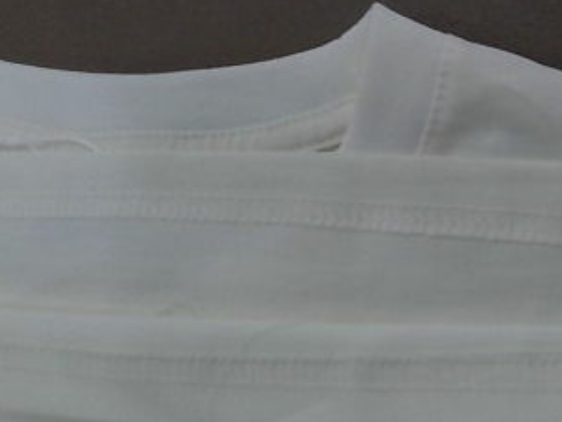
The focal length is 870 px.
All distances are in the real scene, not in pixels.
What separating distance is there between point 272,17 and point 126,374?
10.4 cm

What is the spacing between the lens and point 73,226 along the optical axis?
0.252m

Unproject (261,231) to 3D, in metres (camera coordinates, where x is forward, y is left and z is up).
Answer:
(0.230, 0.005, -0.005)

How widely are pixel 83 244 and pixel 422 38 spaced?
109 mm

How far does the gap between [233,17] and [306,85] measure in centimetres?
3.1

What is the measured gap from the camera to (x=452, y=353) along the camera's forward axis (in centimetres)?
21.0

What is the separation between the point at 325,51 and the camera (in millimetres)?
235

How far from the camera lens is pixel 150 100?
0.252 m

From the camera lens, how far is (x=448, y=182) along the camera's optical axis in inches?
8.41

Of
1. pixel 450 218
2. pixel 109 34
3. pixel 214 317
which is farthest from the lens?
pixel 109 34

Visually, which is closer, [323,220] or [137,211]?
[323,220]

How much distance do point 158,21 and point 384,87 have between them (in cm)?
7.4

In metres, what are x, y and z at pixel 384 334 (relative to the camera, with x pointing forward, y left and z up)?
(0.217, -0.026, -0.031)

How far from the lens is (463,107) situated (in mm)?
218

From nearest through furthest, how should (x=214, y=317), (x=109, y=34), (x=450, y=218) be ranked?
(x=450, y=218) < (x=214, y=317) < (x=109, y=34)

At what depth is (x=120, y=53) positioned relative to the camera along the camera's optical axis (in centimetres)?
26.0

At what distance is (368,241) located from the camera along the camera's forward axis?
0.219 m

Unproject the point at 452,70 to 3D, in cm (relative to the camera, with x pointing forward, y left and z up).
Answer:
(22.0, -4.4, 3.6)

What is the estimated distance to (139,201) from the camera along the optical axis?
24.4 cm

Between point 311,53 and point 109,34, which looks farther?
point 109,34

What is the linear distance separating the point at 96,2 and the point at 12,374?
10.9cm

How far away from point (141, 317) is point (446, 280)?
84mm
